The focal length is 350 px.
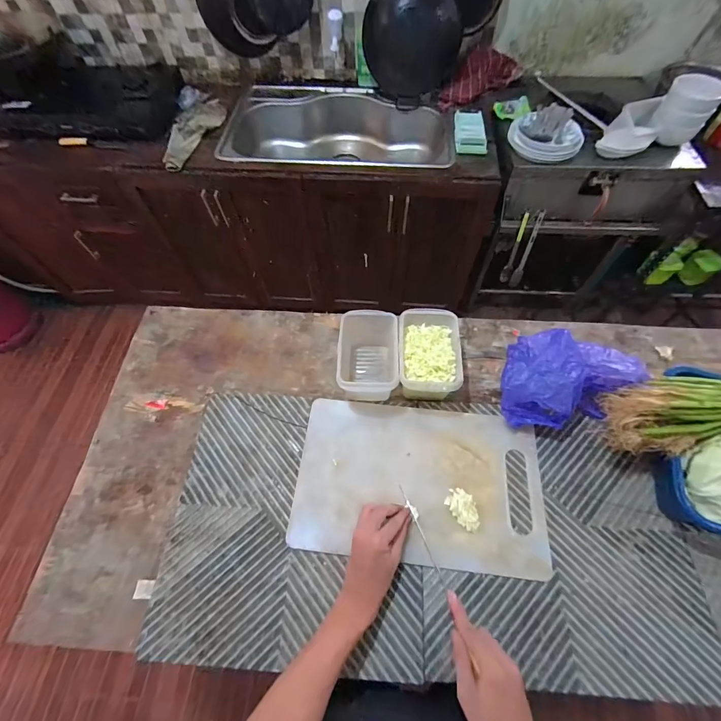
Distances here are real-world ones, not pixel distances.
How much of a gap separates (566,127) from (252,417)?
1.275 metres

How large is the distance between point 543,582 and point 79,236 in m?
2.076

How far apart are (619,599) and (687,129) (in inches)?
52.78

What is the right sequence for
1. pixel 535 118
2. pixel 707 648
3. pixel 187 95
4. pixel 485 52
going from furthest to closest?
pixel 187 95
pixel 485 52
pixel 535 118
pixel 707 648

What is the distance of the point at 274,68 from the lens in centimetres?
143.4

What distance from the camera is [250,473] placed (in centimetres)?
60.6

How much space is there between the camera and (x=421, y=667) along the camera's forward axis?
470 millimetres

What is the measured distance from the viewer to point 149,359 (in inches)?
28.90

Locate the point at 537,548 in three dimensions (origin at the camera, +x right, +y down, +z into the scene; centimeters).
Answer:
(26.6, 28.2, 52.8)

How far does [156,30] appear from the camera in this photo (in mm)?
1352

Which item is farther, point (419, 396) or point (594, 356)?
point (419, 396)

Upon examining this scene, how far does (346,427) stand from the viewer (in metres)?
0.620

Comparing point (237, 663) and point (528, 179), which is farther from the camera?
point (528, 179)

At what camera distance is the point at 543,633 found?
0.485m

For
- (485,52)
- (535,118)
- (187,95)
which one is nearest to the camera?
(535,118)

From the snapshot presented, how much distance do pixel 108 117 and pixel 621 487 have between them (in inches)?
86.57

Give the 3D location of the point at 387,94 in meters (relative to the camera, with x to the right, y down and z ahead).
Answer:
(0.105, -1.050, 1.388)

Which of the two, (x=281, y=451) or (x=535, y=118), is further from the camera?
(x=535, y=118)

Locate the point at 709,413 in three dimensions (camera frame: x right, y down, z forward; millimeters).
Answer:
(490, 74, 494)

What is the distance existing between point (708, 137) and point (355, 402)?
1.518 meters

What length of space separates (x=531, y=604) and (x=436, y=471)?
0.219 meters

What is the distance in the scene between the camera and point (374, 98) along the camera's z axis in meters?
1.407

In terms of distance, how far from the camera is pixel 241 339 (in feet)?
2.445
